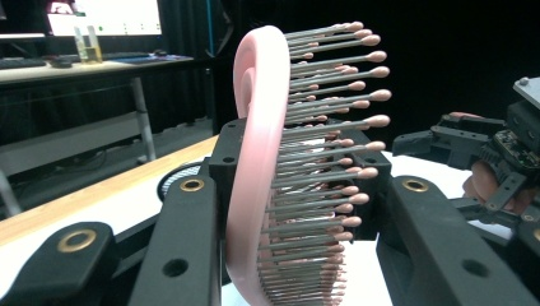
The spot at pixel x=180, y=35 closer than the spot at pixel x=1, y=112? Nope
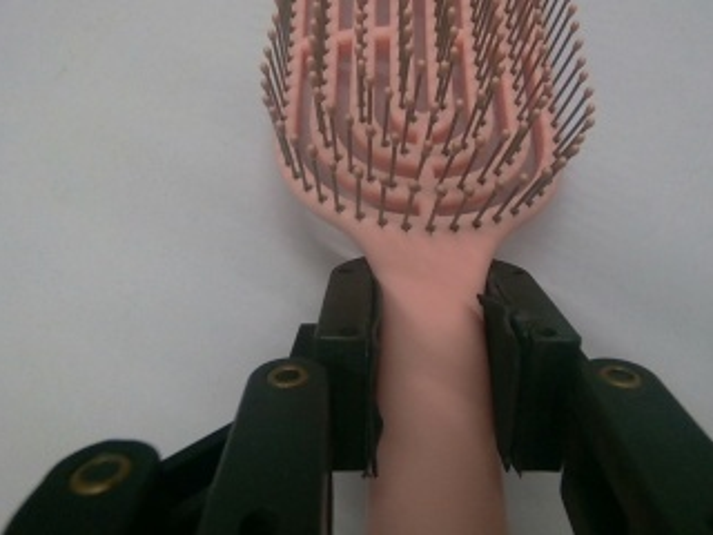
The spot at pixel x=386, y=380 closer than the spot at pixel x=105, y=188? Yep
